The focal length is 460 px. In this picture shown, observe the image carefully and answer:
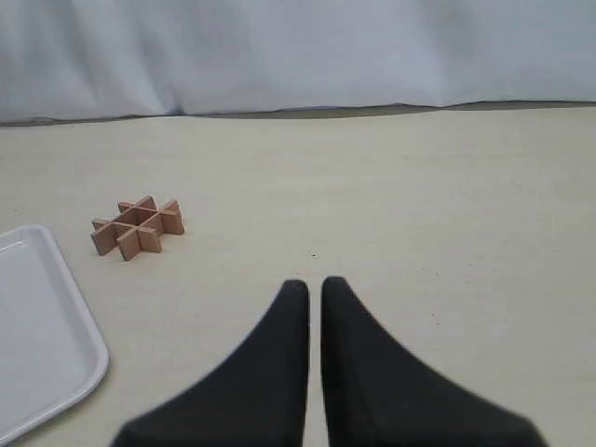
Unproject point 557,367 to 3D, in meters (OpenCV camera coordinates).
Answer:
(0.174, 0.109, 0.310)

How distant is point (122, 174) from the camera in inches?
23.41

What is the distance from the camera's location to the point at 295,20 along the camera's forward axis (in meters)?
0.604

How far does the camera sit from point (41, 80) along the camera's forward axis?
67.8 centimetres

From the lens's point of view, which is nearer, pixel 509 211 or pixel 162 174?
pixel 509 211

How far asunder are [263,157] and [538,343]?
0.388 meters

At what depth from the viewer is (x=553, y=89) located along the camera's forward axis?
65.5 centimetres

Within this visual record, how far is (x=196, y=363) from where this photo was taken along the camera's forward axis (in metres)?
0.335

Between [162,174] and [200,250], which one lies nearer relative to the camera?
[200,250]

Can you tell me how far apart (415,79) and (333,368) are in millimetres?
625

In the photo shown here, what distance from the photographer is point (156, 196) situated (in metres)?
0.543

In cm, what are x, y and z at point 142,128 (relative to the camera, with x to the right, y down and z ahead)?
(-24.3, -12.0, 72.3)

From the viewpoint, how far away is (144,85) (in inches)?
26.70

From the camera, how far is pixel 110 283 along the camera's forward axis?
0.416 meters

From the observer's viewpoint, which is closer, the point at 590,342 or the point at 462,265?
the point at 590,342

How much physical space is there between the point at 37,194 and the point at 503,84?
635 millimetres

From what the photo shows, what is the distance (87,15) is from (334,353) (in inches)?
26.11

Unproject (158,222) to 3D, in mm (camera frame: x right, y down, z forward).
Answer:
(-141, 18, 470)

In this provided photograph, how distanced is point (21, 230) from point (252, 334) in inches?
19.30

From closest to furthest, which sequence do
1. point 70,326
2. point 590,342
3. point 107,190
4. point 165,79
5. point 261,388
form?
point 261,388, point 590,342, point 70,326, point 107,190, point 165,79

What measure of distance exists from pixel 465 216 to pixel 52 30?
582mm

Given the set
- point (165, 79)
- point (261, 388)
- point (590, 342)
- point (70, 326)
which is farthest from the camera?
point (165, 79)

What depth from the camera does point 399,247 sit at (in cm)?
42.9
